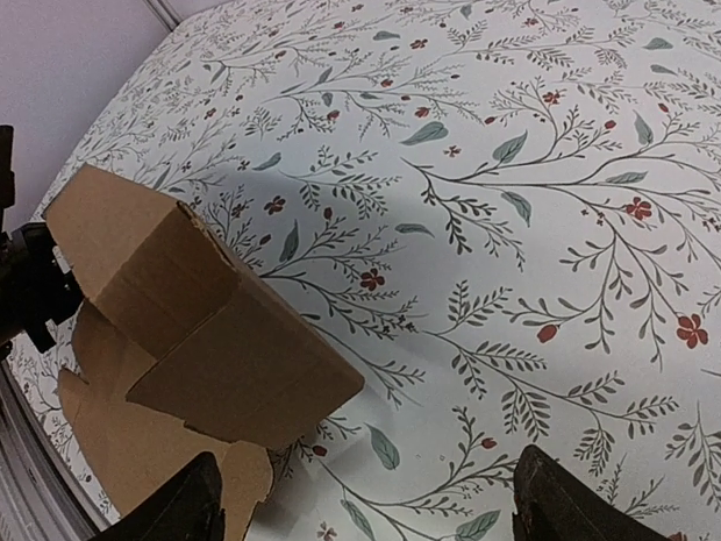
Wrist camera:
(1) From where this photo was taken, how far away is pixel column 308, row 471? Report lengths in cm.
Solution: 19.0 centimetres, roughly.
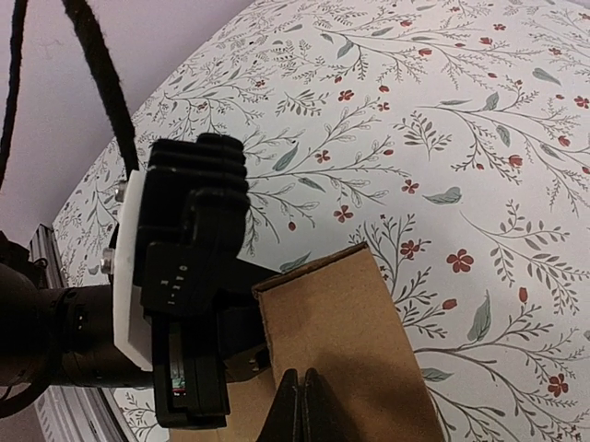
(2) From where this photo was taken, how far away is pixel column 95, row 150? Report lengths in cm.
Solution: 51.2 centimetres, roughly.
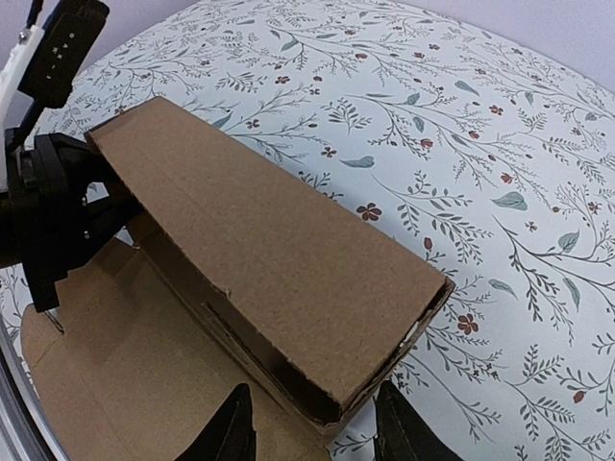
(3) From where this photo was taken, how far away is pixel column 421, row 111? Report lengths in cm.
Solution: 29.4 centimetres, roughly.
